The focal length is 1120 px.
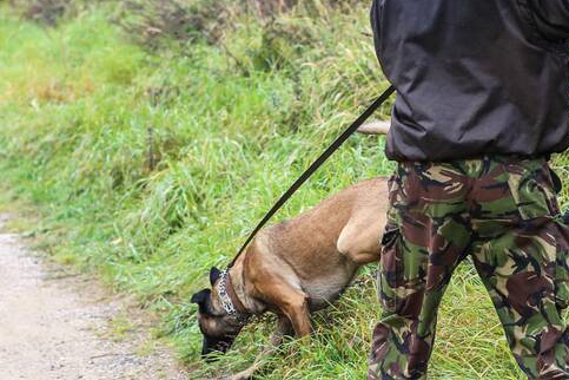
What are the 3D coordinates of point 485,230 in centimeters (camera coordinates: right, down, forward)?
(67, 14, 374)

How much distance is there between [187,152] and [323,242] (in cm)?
337

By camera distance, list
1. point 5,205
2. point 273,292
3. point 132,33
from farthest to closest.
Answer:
point 132,33, point 5,205, point 273,292

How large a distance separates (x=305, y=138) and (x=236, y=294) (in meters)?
2.37

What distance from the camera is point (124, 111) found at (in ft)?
34.7

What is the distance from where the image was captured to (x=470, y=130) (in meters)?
3.61

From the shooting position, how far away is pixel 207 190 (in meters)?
8.30

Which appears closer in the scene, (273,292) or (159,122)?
(273,292)

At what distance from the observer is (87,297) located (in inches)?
301

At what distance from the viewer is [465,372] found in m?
4.77

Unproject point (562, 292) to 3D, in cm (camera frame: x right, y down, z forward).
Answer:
(92, 34, 371)

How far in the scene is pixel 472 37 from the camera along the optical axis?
11.8 ft

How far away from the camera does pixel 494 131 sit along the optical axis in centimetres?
358

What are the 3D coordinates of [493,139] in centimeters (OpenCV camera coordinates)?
(67, -16, 358)

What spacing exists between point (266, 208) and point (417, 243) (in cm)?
357

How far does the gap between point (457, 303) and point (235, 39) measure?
5.44m

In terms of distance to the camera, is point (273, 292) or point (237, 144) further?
point (237, 144)

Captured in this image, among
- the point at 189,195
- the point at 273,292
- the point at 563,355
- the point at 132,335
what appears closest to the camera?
the point at 563,355

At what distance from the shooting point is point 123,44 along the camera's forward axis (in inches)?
513

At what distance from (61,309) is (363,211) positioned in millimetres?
2742

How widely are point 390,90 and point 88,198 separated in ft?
19.3

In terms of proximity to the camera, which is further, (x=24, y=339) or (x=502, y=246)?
(x=24, y=339)

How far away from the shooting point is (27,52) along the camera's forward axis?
1585 cm
